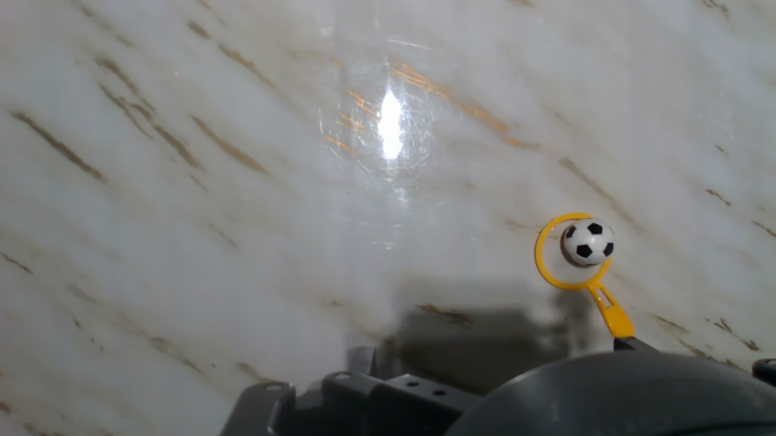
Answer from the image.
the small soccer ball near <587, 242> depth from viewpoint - 39.5 cm.
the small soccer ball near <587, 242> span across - 3.4 cm.
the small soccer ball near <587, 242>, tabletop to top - 3.4 cm.
